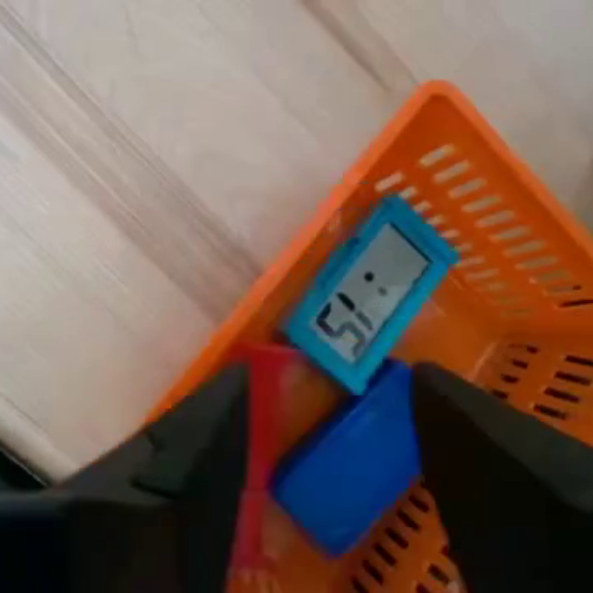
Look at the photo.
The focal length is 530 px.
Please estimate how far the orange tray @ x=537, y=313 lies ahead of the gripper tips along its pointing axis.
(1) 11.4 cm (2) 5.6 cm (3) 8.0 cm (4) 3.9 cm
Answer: 3
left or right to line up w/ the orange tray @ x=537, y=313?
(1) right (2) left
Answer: 1
